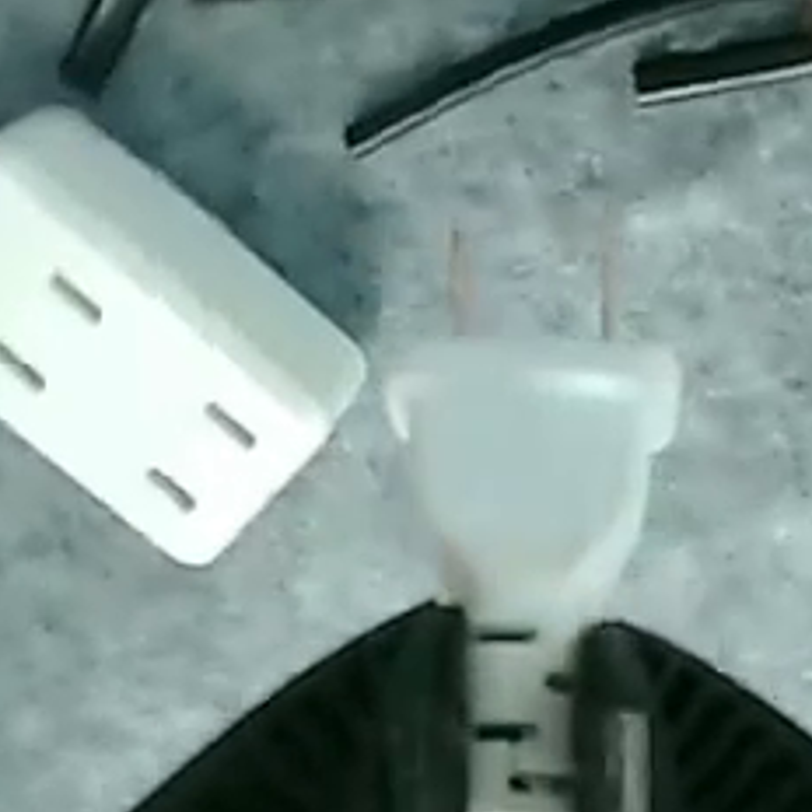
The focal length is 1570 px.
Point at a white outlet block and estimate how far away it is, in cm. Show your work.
Location: (113, 365)
Edges: (7, 424), (188, 201)
Size in pixels = √((188 − 7)² + (424 − 201)²) = 287 px
Actual size ≈ 3.3 cm
Depth = focal length × actual size / size in pixels = 1570 × 3.3 / 287 = 18.1 cm
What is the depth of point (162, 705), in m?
0.220
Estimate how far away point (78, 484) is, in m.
0.206
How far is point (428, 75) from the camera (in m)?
0.184
